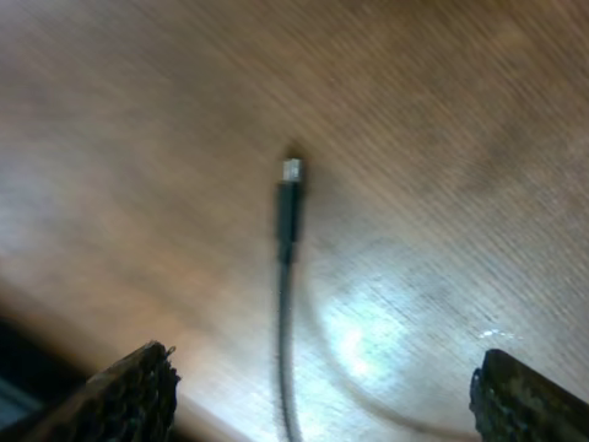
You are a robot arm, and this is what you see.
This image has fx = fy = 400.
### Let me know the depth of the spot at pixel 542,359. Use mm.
137

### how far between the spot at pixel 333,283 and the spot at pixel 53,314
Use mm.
124

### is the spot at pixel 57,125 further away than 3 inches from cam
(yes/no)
Yes.

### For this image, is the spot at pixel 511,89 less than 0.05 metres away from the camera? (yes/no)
No.

